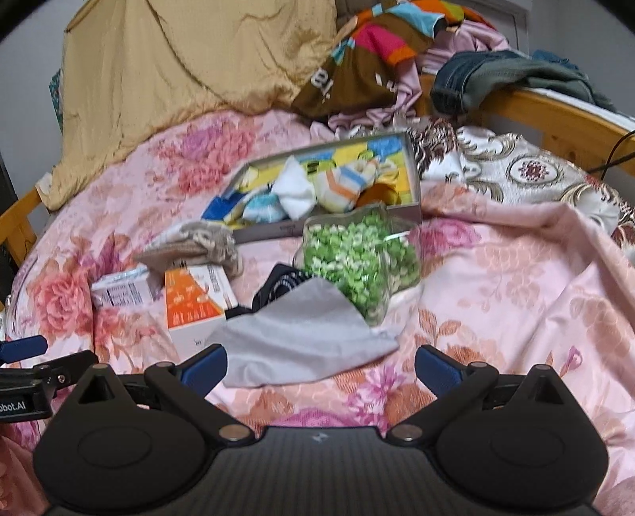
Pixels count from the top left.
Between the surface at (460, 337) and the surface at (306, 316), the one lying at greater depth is the surface at (306, 316).
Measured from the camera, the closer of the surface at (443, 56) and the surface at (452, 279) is the surface at (452, 279).
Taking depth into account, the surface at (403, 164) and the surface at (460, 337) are fourteen inches apart.
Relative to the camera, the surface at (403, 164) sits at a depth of nineteen inches.
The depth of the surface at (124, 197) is twenty-four inches.
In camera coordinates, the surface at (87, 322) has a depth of eleven inches.
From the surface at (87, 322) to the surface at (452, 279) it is seventeen inches.
